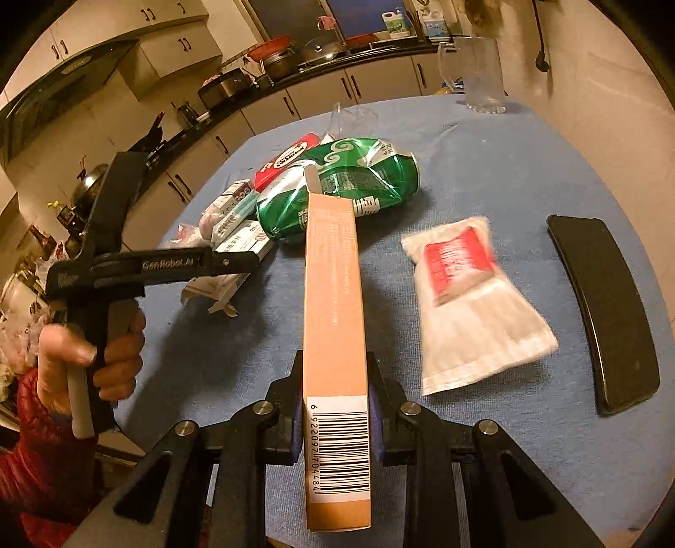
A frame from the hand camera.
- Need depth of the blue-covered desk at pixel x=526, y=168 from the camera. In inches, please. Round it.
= 8
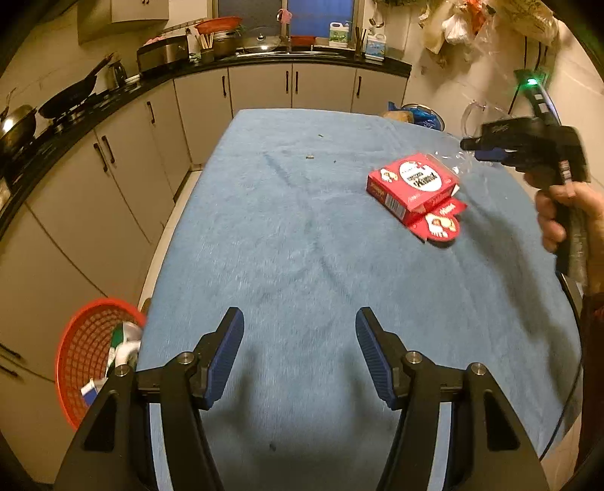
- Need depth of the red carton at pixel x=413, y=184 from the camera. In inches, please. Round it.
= 10
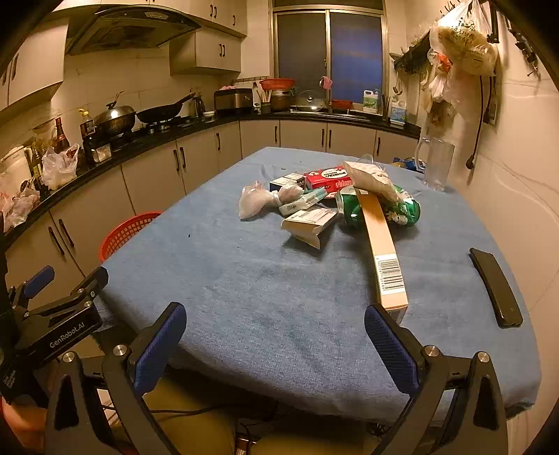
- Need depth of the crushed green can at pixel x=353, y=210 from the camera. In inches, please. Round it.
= 11
